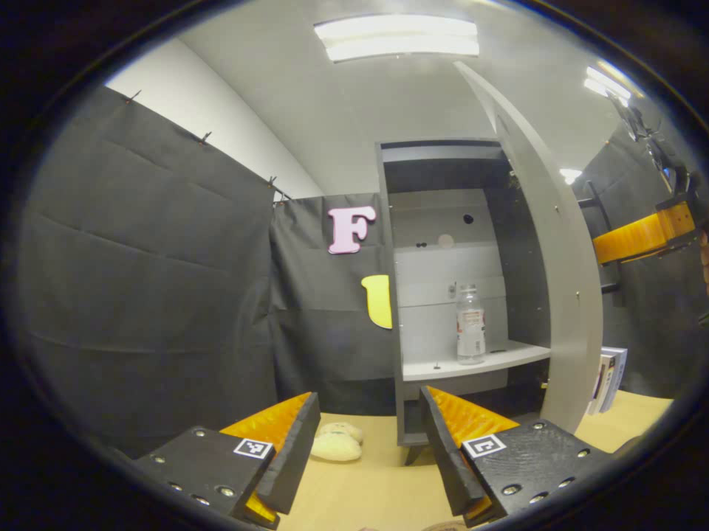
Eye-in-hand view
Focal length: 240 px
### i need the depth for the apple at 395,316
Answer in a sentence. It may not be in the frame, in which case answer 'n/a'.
n/a

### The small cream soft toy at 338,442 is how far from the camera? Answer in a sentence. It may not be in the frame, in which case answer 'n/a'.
Along the camera's viewing axis, the small cream soft toy at 338,442 is 19.8in out.

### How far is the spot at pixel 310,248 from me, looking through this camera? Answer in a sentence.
The camera's distance to the spot at pixel 310,248 comes out to 52.4in.

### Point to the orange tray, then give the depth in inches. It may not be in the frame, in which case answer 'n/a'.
n/a

